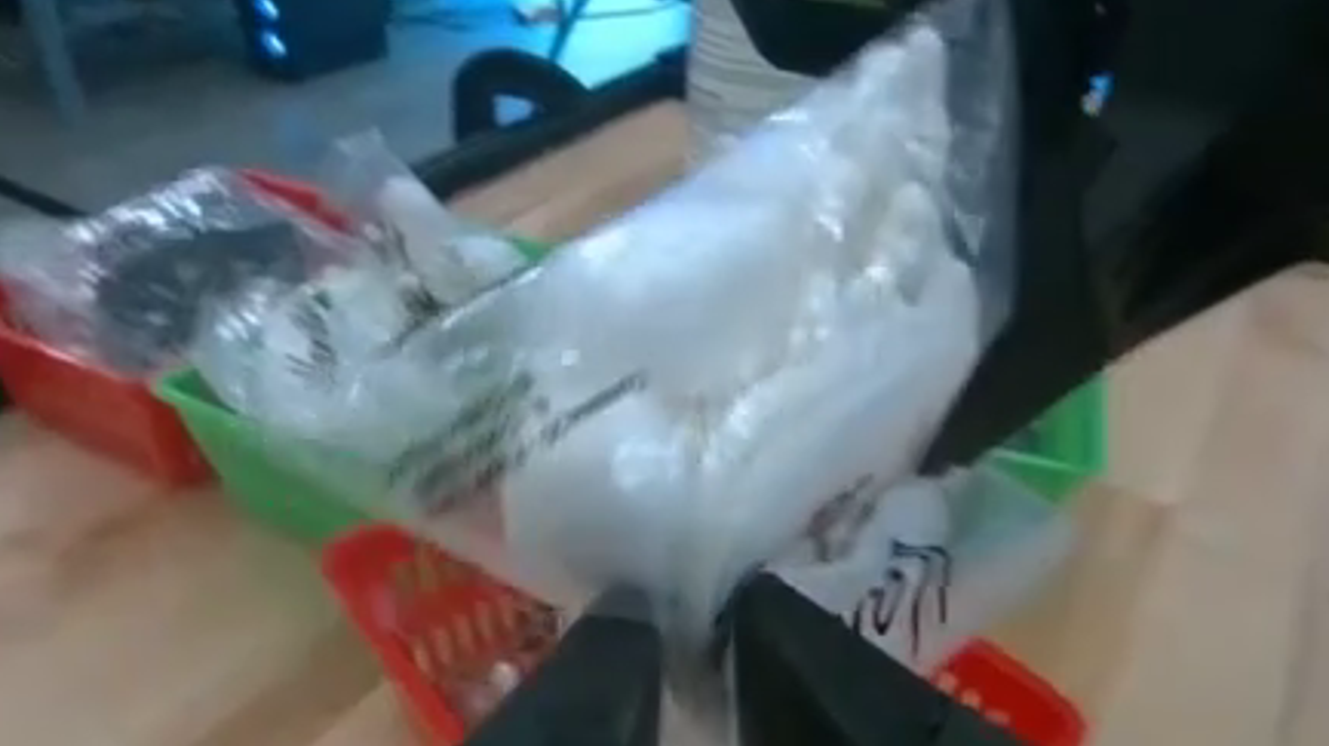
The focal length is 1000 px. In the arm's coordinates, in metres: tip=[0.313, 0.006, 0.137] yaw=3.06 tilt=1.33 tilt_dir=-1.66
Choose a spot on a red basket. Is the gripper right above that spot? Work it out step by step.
Red basket: at (437, 612)
Where the gripper would land: (709, 609)
Offset right in the picture ≈ -0.057 m
Offset up in the picture ≈ 0.121 m
Picture right, in the arm's axes = (cos(yaw), sin(yaw)) = (cos(3.06), sin(3.06)) = (-0.997, 0.082)
Picture up, in the arm's axes = (-sin(yaw), cos(yaw)) = (-0.082, -0.997)
Move = offset right × picture right + offset up × picture up = -0.057 × (-0.997, 0.082) + 0.121 × (-0.082, -0.997) = (0.047, -0.125) m
New position = tip + move = (0.313, 0.006) + (0.047, -0.125) = (0.360, -0.119) m
Length of the move = √(0.047² + (-0.125)²) = 0.134 m
Lined up (within 0.02 m)? 0.134 ≥ 0.02, so no
